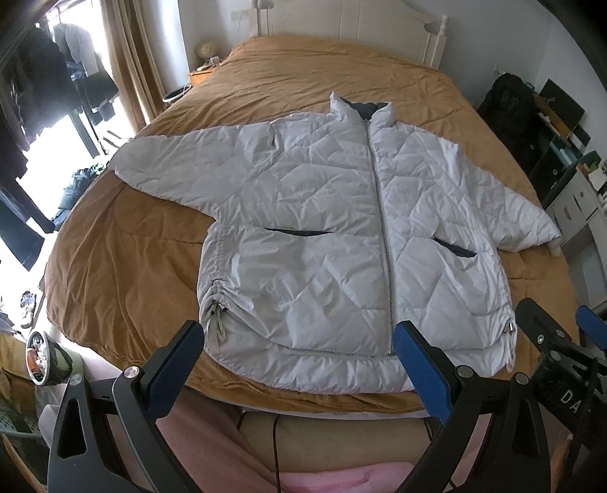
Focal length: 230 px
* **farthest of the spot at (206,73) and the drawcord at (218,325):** The spot at (206,73).
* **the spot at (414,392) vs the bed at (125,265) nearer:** The spot at (414,392).
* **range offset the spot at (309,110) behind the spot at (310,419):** 29.3 centimeters.
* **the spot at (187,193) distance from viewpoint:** 42.0 centimeters.
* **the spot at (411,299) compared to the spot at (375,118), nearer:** The spot at (411,299).
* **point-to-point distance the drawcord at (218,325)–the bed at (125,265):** 25.2 centimeters.
